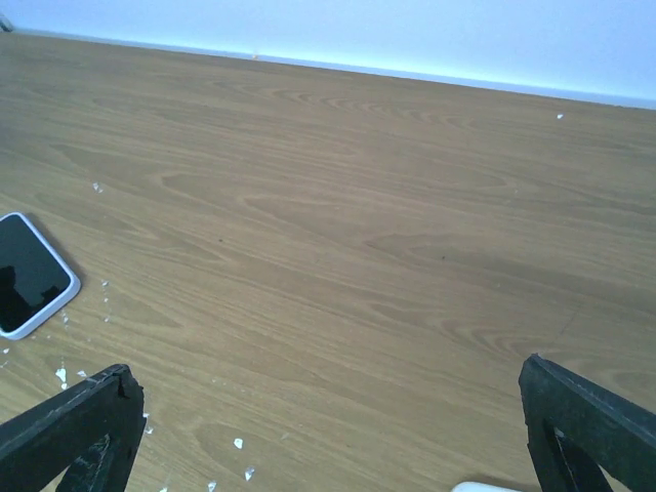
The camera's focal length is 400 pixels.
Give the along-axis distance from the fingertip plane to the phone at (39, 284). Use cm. 25.1 cm
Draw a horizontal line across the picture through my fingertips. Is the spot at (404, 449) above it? no
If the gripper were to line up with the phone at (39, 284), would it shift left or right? left
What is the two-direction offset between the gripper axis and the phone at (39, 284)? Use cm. 27.6 cm to the left, then 12.6 cm down
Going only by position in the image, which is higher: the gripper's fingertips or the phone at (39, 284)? the phone at (39, 284)
